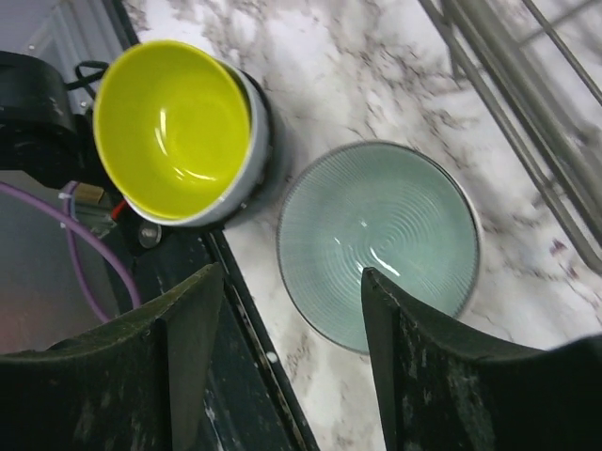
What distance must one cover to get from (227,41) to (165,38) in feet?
0.29

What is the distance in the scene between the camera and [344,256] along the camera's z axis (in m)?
0.23

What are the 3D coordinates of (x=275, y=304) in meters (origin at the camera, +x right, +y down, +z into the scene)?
(-0.024, 0.063, 0.301)

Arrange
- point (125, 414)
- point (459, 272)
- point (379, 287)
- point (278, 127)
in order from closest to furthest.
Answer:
point (125, 414), point (379, 287), point (459, 272), point (278, 127)

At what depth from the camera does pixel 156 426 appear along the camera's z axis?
0.08 metres

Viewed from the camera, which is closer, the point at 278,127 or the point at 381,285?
the point at 381,285

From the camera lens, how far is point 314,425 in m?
0.28

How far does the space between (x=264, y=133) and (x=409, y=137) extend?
107 millimetres

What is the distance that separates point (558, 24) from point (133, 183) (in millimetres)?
303

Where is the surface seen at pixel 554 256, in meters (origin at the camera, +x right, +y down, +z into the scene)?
(0.152, 0.017, 0.221)

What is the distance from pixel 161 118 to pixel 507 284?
0.879ft

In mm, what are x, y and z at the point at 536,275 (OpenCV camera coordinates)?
(143, 29, 224)

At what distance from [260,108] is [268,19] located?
6.10 inches

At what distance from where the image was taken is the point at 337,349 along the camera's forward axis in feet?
0.90

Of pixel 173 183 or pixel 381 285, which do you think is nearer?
pixel 381 285

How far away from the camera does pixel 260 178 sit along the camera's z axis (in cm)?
24.4

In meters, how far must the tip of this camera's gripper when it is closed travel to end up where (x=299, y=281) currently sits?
0.08

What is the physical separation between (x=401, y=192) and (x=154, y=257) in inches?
10.19

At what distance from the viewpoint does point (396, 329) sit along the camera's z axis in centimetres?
8.6

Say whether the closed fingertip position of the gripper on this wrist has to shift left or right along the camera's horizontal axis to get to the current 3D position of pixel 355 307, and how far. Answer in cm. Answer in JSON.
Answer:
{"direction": "right", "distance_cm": 3.7}

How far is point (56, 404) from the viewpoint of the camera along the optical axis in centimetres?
5.3

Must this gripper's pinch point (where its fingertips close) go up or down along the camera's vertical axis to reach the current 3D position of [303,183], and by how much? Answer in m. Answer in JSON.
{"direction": "up", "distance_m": 0.045}

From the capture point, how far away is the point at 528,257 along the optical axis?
227 millimetres

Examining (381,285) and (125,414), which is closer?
(125,414)

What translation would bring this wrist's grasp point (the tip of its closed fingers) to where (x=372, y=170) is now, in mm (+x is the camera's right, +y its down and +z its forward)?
(44, -52, 57)

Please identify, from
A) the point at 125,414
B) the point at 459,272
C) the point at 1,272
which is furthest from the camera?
the point at 1,272

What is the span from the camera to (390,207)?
0.22m
